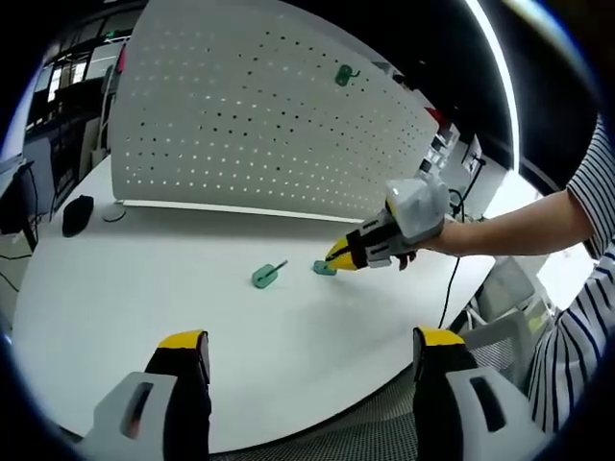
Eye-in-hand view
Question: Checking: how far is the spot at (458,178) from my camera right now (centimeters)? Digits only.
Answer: 385.0

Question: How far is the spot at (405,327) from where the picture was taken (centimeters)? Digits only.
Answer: 29.9

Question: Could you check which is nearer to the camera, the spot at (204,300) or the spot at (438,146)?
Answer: spot at (204,300)

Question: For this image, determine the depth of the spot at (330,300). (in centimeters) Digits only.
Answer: 29.6

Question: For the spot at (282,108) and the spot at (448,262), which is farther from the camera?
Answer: spot at (448,262)

